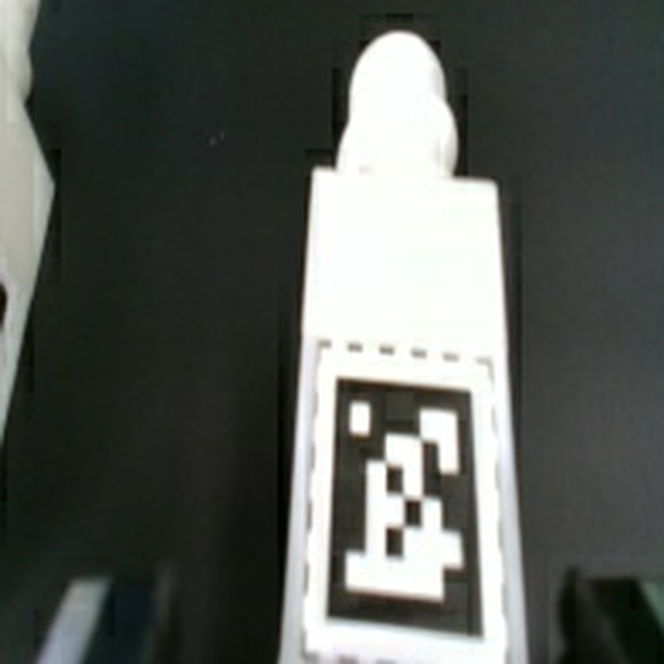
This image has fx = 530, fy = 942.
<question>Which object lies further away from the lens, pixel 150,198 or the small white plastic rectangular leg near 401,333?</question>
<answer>pixel 150,198</answer>
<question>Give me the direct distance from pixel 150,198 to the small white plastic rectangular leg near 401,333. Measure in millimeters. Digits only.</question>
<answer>75</answer>
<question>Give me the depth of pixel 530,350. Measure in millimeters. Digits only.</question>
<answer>114</answer>
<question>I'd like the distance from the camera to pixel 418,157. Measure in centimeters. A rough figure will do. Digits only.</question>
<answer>10</answer>
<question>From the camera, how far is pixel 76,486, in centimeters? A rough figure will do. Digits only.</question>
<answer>11</answer>
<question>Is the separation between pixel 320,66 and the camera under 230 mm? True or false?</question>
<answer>True</answer>
